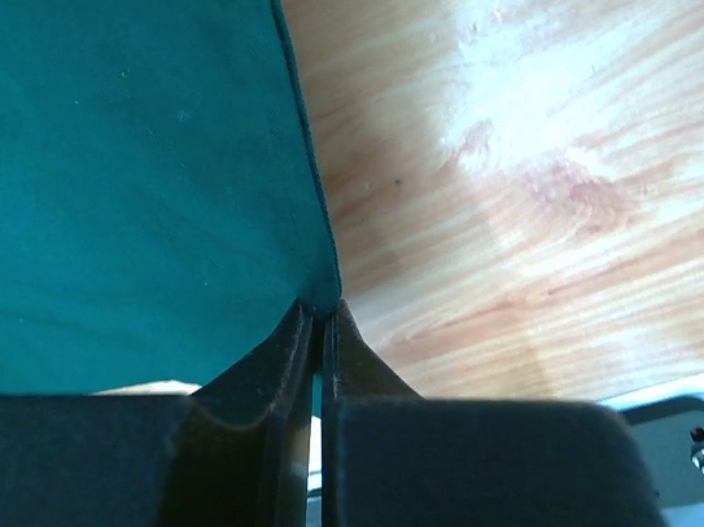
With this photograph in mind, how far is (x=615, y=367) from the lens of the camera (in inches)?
9.71

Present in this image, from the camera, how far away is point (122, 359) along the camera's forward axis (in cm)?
28.2

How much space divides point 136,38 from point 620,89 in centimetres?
18.1

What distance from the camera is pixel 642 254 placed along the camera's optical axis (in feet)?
0.705

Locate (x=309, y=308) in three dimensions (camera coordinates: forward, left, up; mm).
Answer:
(137, 12, -12)

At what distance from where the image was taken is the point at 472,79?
0.614 ft

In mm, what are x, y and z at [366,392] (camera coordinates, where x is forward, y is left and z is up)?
(82, -2, -21)

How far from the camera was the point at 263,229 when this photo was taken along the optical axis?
22.3 centimetres

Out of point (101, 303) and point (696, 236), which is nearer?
point (696, 236)

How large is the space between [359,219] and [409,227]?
2.2cm

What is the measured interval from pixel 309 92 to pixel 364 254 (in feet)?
0.248

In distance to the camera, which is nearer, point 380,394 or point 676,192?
point 380,394

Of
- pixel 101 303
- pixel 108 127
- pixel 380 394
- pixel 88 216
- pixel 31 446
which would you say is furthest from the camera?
pixel 101 303

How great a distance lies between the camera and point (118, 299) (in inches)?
10.15

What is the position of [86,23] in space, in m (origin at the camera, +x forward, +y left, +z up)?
(0.185, 0.100, 0.091)

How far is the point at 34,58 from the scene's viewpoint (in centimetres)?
19.4

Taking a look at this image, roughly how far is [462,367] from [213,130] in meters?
0.165

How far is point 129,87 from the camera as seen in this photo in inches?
7.73

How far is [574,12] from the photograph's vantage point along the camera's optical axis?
0.172m

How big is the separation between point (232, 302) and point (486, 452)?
227 millimetres

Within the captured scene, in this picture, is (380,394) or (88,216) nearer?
(380,394)

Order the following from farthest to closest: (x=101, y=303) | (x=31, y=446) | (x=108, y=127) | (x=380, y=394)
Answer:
1. (x=101, y=303)
2. (x=108, y=127)
3. (x=380, y=394)
4. (x=31, y=446)

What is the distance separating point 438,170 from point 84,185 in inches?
6.19
